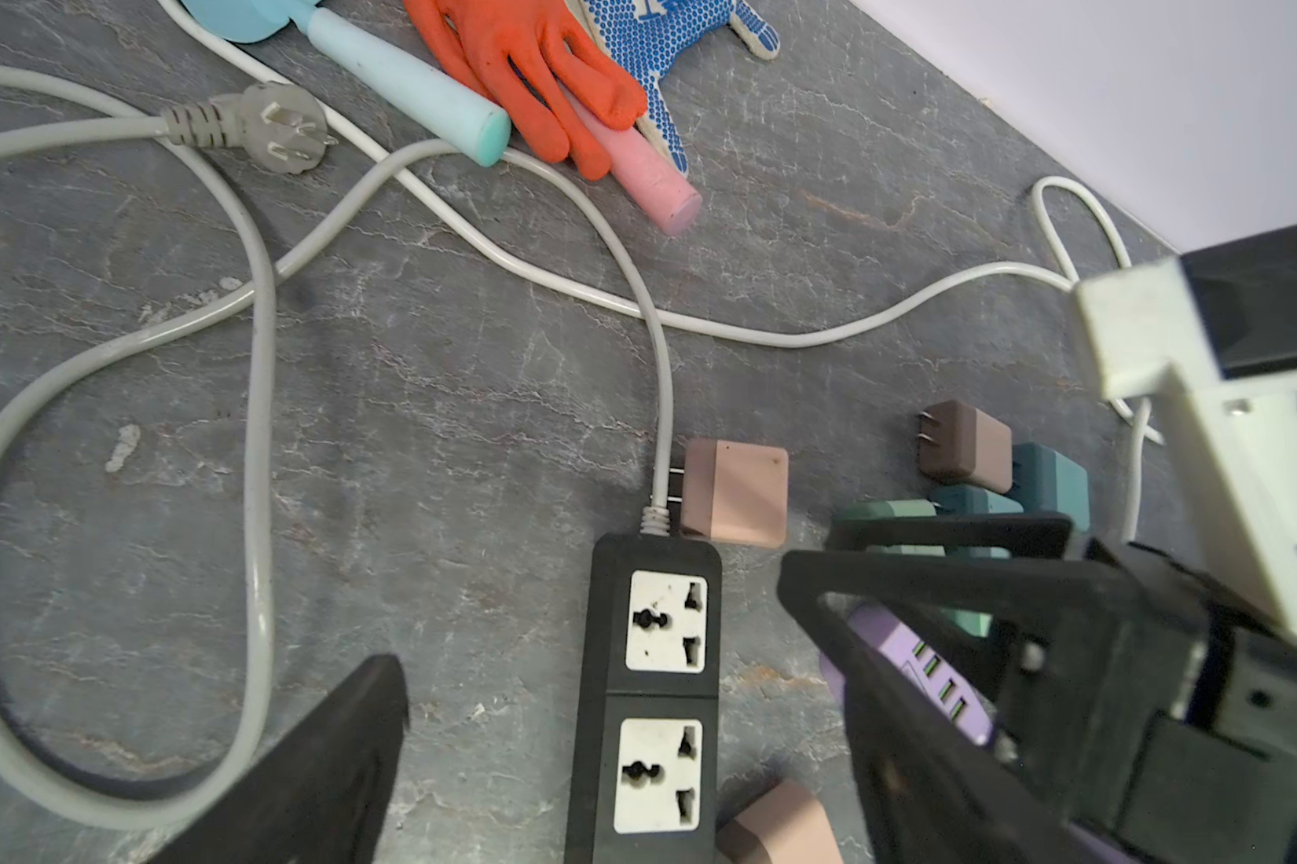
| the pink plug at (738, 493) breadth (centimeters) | 4.7 |
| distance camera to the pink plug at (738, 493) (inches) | 9.3 |
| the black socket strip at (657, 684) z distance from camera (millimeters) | 207 |
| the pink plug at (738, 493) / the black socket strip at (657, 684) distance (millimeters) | 80 |
